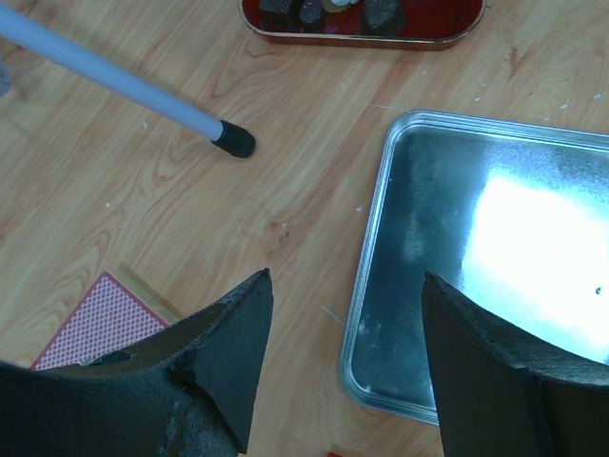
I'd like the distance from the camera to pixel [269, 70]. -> 303mm
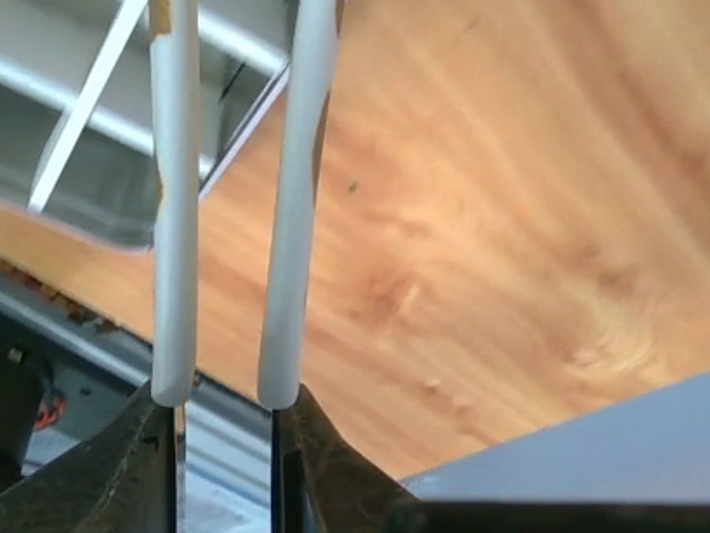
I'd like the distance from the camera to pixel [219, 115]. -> 252mm
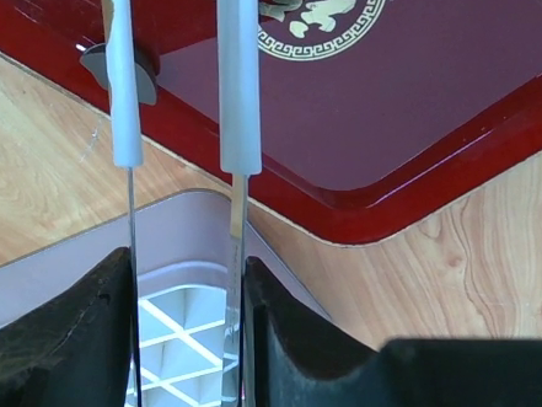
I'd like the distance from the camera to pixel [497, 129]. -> 251mm
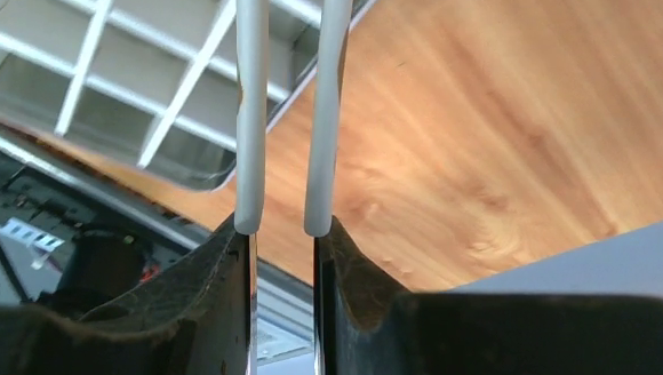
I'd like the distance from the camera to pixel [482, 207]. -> 387mm
